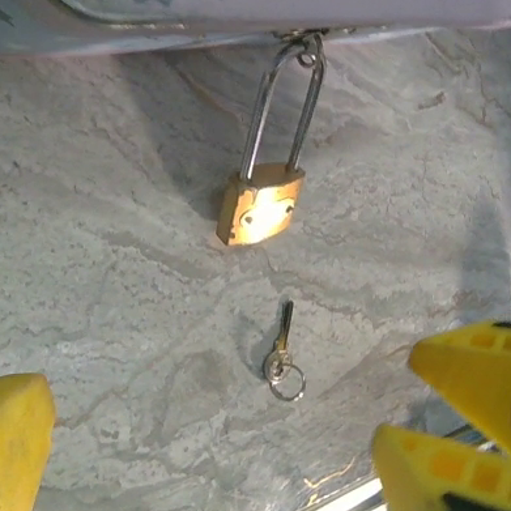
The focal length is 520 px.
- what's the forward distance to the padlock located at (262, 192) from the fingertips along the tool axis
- Ignoring sideways offset, the padlock located at (262, 192) is ahead of the fingertips along the gripper's axis by 9 cm.
